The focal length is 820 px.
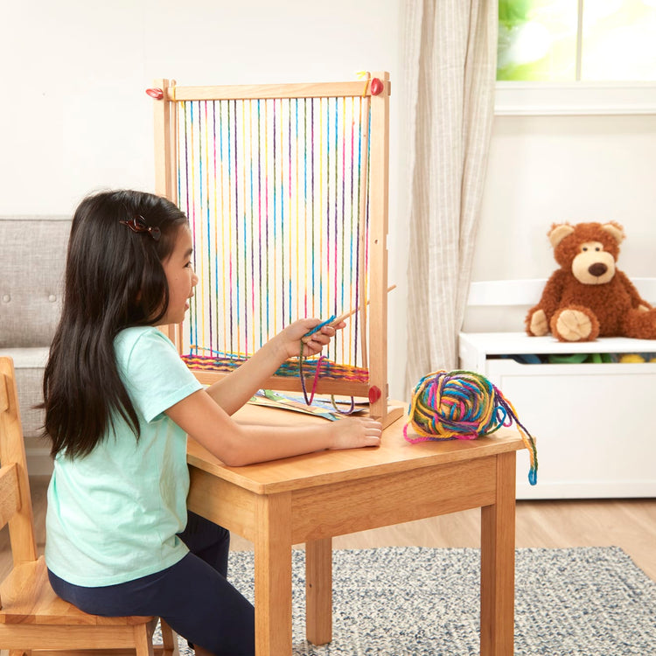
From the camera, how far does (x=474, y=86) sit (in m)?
2.88

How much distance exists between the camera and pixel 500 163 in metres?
3.01

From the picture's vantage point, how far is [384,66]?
9.62ft

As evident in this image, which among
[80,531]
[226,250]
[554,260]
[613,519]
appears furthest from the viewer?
[554,260]

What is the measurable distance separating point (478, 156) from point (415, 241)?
1.22ft

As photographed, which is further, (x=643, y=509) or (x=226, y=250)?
(x=643, y=509)

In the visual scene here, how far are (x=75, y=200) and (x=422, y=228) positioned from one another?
49.4 inches

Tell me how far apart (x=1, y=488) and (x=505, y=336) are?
2068mm

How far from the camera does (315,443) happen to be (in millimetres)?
1222

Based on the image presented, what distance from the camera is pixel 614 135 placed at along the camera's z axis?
3.04 metres

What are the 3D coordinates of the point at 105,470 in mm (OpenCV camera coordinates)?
(-321, 205, 1186)

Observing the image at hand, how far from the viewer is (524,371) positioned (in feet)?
8.70

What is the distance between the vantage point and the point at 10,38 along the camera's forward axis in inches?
113

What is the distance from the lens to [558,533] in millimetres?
2439

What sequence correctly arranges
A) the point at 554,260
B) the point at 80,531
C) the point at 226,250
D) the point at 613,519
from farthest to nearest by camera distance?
1. the point at 554,260
2. the point at 613,519
3. the point at 226,250
4. the point at 80,531

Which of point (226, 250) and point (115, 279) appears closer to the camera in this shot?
point (115, 279)

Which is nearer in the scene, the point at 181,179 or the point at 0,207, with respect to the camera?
the point at 181,179

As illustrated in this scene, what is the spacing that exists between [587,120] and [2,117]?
2.11 m

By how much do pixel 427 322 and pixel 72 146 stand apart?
1422 mm

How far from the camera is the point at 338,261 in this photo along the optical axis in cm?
146

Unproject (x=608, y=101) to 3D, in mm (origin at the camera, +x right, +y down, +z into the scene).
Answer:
(1026, -830, 3010)

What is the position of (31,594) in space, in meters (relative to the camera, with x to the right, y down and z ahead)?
(-0.44, 0.39, 1.21)

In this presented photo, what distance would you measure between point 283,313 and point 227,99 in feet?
1.31
